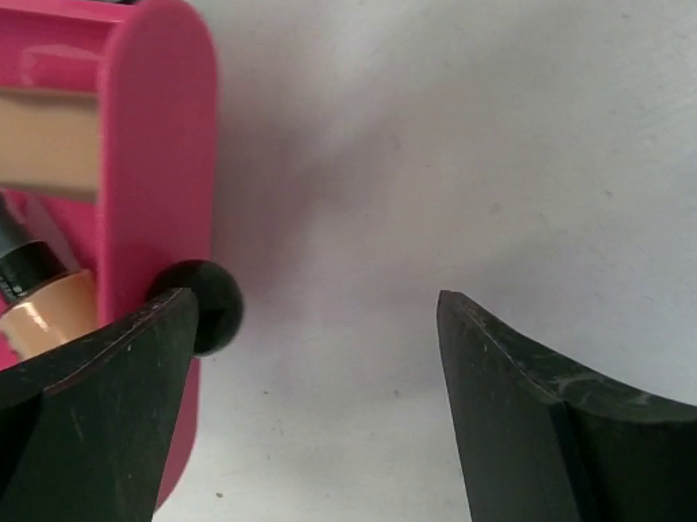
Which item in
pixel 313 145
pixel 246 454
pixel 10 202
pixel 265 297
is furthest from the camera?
pixel 246 454

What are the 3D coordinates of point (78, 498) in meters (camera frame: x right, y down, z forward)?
(-0.043, 0.038, 0.085)

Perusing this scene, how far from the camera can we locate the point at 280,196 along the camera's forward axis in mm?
284

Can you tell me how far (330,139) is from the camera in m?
0.26

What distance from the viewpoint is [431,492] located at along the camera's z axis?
26.0 centimetres

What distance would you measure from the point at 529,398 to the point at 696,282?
0.429ft

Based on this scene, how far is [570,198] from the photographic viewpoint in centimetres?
19.6

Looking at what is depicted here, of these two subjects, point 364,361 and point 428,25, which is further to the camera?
point 364,361

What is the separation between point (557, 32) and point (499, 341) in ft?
0.44

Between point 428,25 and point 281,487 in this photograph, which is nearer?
point 428,25

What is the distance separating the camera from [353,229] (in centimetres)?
25.9

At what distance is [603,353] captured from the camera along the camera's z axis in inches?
7.85

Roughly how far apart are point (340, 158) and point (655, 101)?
13.2 cm

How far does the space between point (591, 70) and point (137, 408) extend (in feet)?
0.58

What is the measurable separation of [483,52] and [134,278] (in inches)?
5.97

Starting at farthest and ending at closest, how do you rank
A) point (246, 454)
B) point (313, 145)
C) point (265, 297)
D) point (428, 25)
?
point (246, 454)
point (265, 297)
point (313, 145)
point (428, 25)

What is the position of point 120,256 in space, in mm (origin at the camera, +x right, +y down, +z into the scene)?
(-61, -1, 142)

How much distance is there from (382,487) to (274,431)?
77mm

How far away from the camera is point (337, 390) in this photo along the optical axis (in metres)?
0.28

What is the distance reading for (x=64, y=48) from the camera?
0.563ft

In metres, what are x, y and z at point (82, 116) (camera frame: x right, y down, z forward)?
(-0.078, -0.043, 0.153)

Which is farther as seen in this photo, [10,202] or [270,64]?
[270,64]

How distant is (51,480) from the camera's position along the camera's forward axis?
0.08m
